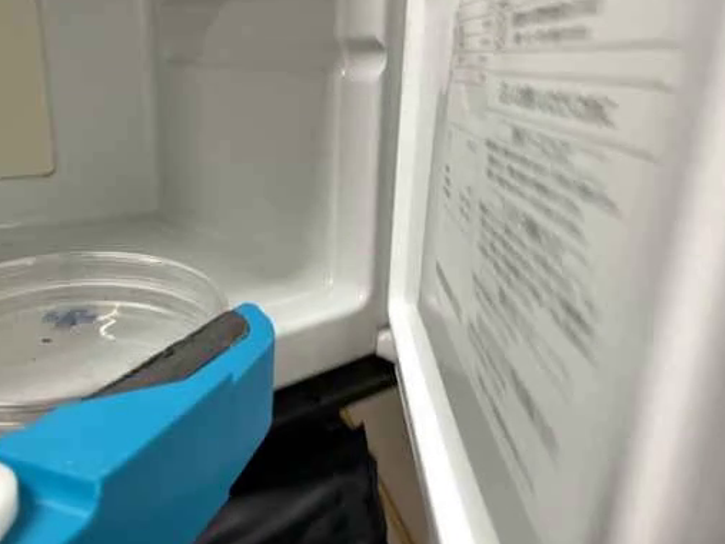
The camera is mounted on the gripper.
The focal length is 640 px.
From where the camera sits, does the spot at pixel x=452, y=99 lie nearer than the spot at pixel x=405, y=251?
(a) No
(b) Yes
b
Out of the chamber floor near x=291, y=278 and the spot at pixel x=43, y=149, which one is the farther away?
(a) the spot at pixel x=43, y=149
(b) the chamber floor near x=291, y=278
a
I want to know how far the spot at pixel x=130, y=166 is from the chamber floor near x=291, y=278.
(a) 11.9in
(b) 7.9in
(c) 5.2in
b
How much distance separates the camera from the spot at pixel x=130, y=166?
(a) 6.3in
(b) 3.6in
(c) 20.2in
(d) 11.3in
c
In this picture, how far from the camera is the spot at pixel x=348, y=10?
(a) 13.2in
(b) 7.1in
a
What depth would a depth sensor at the camera report for the spot at pixel x=225, y=268?
(a) 8.1in
(b) 72.7in
(c) 34.9in
(d) 16.8in
d
Find the real distance, not the image one, between the spot at pixel x=405, y=251 and the spot at pixel x=43, y=149.
(a) 6.7in
(b) 12.0in
(c) 21.5in
b
